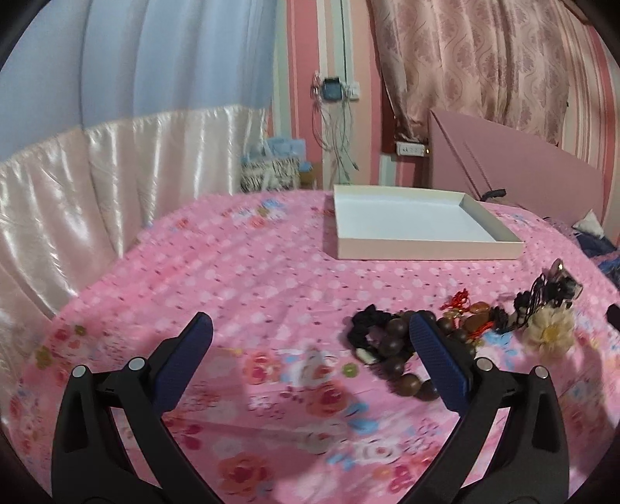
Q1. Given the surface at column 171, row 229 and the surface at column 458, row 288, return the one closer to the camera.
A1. the surface at column 458, row 288

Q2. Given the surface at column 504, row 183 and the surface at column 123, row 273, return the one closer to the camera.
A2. the surface at column 123, row 273

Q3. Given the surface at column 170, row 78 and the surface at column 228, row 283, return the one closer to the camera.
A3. the surface at column 228, row 283

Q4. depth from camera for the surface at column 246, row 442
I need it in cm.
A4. 12.1 cm

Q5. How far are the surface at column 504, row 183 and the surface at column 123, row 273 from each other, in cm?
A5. 152.3 cm

